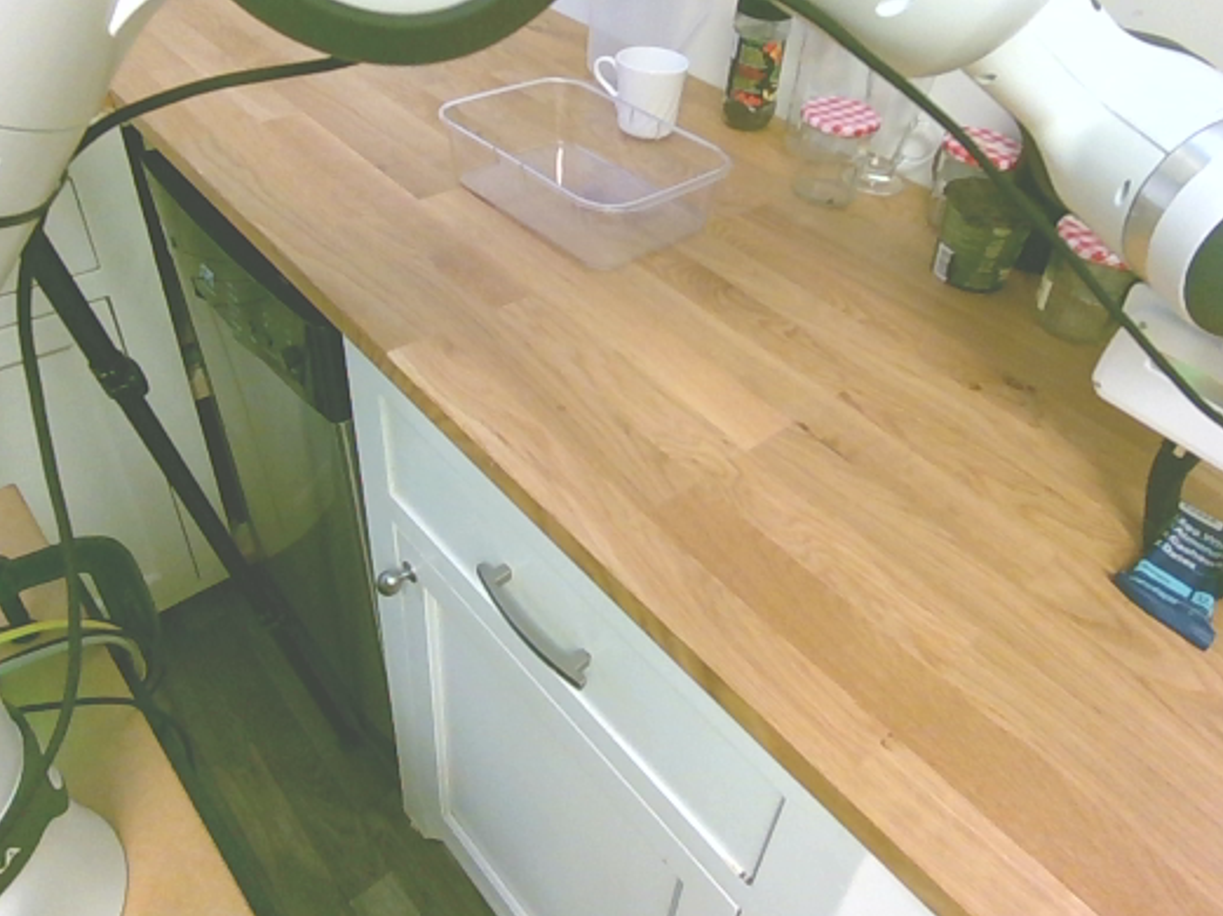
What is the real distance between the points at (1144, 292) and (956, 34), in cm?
34.0
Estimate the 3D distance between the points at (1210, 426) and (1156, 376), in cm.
4.0
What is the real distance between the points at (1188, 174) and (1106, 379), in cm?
21.3
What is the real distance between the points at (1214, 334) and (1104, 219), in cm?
7.4
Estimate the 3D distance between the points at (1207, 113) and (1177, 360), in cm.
18.1
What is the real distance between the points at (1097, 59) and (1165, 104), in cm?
3.8
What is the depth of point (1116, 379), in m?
0.572
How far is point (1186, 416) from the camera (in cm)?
54.1
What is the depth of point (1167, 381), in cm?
54.4
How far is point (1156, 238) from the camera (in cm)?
40.6
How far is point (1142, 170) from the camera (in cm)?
41.7
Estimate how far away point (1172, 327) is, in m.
0.530
